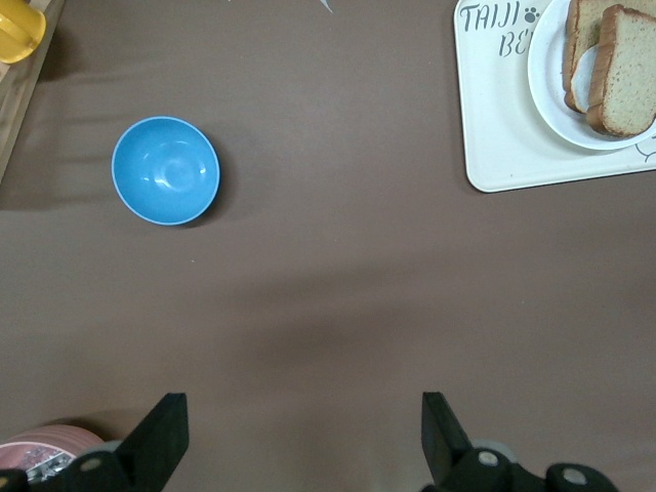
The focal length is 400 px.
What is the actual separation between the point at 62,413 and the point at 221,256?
34.8 cm

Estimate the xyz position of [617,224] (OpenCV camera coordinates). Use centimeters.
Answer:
(41.7, -3.7, 57.3)

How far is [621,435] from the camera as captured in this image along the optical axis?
24.50 inches

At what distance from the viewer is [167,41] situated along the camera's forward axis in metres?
0.521

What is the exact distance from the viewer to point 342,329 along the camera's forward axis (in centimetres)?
58.8

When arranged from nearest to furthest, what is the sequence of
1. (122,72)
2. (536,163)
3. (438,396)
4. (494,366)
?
(438,396), (122,72), (536,163), (494,366)

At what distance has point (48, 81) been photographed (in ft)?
1.721

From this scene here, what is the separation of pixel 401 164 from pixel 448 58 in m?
0.154

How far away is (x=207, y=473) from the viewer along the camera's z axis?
2.027ft

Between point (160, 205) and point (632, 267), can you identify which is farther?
point (632, 267)

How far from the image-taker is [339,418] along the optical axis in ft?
1.999

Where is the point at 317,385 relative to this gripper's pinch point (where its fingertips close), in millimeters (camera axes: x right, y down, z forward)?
(-11, 143, 436)

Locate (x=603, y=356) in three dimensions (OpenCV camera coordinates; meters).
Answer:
(0.414, 0.161, 0.599)

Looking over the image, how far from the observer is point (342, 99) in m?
0.539

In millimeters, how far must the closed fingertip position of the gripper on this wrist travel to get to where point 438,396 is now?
54

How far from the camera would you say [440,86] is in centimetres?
54.1

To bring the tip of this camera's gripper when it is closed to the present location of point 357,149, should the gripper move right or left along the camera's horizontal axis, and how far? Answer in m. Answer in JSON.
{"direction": "right", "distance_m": 0.046}

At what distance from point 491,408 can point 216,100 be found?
23.90 inches

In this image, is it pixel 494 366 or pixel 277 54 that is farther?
pixel 494 366

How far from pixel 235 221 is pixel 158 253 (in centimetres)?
12.0

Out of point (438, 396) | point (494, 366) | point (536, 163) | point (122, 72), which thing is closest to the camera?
point (438, 396)

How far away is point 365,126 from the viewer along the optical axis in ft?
1.790

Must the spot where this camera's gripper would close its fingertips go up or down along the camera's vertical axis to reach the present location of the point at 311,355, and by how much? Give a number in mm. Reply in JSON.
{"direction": "down", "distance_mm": 94}

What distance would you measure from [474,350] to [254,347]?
0.329 metres

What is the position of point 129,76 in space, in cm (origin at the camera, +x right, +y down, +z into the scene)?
(-27.0, -23.3, 52.7)

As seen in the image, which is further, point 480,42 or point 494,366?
point 494,366

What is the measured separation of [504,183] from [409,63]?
0.702 feet
